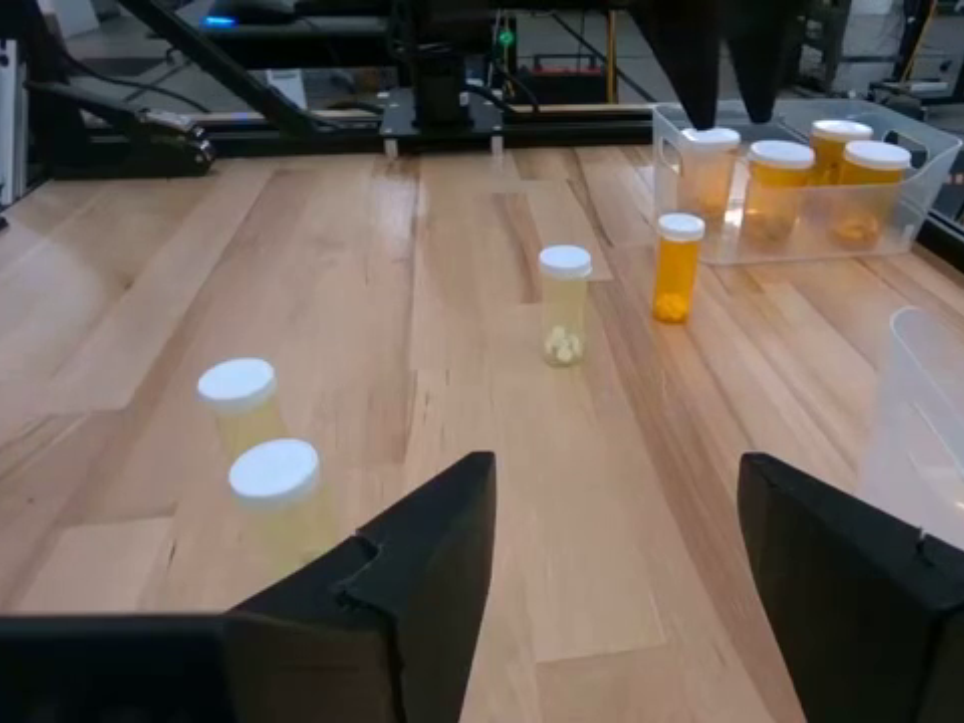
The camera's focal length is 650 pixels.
Query: Does the white cap @ column 276, row 468 appear on the left or right relative to the tool tip?
Result: left
Query: In this picture, how far from the camera is the white cap @ column 276, row 468?
Result: ~20.7 cm
